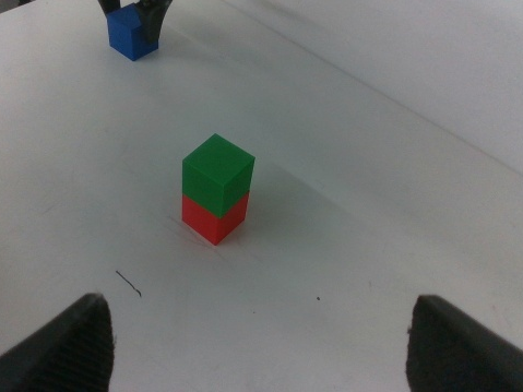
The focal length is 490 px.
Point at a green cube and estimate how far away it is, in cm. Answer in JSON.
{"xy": [218, 164], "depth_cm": 46.6}
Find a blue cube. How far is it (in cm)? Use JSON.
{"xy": [129, 43], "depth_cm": 67.7}
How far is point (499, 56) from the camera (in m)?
0.60
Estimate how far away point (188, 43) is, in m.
0.73
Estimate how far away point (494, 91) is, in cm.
62.6
